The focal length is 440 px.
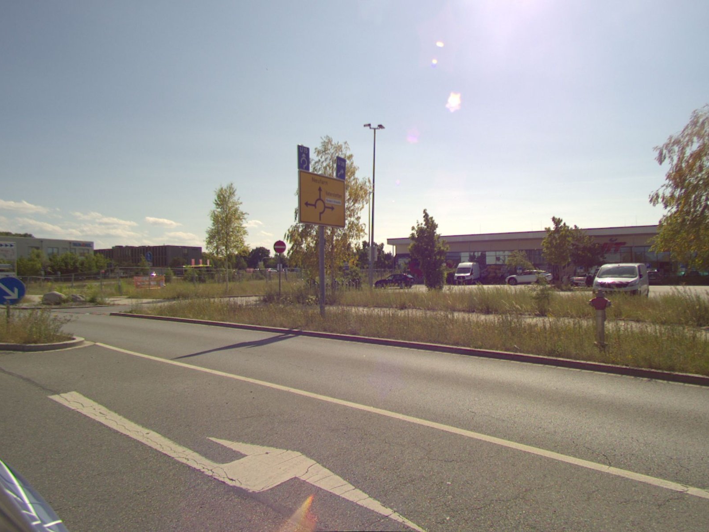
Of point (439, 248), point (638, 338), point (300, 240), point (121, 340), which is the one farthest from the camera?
point (439, 248)

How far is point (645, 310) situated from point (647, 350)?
5.28 meters

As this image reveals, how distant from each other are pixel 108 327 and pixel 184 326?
2.14 m

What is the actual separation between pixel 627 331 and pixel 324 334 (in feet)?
20.1

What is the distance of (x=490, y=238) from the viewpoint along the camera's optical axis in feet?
189

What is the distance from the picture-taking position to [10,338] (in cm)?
891

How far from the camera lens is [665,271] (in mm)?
56308

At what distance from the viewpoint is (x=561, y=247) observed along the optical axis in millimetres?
35087

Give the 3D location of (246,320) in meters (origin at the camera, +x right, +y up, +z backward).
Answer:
(-3.11, -1.52, -12.84)

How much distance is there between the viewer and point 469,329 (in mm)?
10073

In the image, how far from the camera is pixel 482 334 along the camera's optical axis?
29.6 feet

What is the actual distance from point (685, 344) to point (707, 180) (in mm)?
7263

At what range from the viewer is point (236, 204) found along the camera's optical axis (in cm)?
2742

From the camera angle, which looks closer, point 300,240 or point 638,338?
point 638,338

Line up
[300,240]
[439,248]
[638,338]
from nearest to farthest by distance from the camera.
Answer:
[638,338], [300,240], [439,248]

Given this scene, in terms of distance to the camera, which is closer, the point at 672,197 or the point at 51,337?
the point at 51,337

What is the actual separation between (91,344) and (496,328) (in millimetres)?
8355

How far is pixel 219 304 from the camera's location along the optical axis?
15.6 meters

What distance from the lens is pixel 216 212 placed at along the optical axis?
90.2 feet

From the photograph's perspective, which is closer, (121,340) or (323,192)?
(121,340)

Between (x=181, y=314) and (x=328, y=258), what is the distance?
737cm

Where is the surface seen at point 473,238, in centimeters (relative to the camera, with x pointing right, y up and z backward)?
(1596, 360, -5887)

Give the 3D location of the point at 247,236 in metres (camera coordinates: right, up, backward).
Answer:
(-6.55, 1.74, -27.35)
